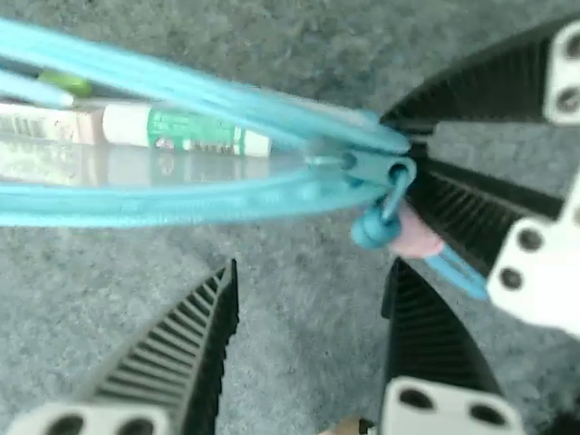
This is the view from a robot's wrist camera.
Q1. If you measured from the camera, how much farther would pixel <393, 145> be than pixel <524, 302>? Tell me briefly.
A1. The difference in camera distance, pixel <393, 145> minus pixel <524, 302>, is 3.7 centimeters.

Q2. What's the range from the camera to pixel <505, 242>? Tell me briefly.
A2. The camera sees pixel <505, 242> at a depth of 10.3 centimeters.

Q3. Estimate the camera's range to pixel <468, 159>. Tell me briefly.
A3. Along the camera's viewing axis, pixel <468, 159> is 21.4 centimeters out.

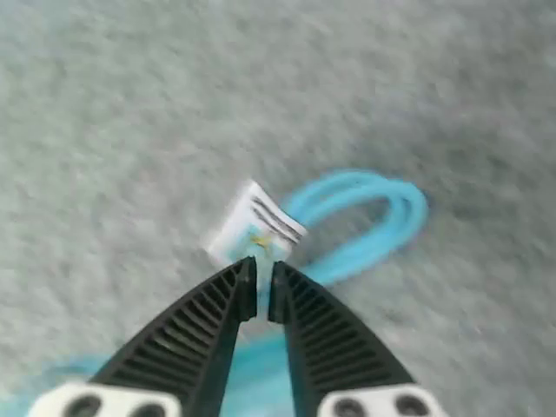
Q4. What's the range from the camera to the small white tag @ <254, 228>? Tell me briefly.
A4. The camera sees the small white tag @ <254, 228> at a depth of 17.7 centimeters.

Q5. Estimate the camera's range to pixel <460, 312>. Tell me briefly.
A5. Along the camera's viewing axis, pixel <460, 312> is 15.6 centimeters out.

